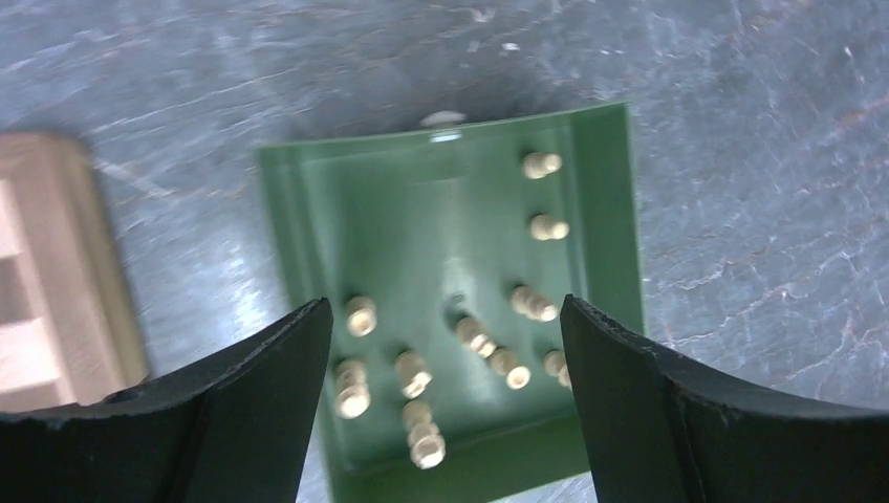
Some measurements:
Horizontally, the green tray at pixel (403,210) is offset from the gripper to the left.
Measured along the approach axis, the fingertips are short of the green tray at pixel (403,210) by 11.0 centimetres.
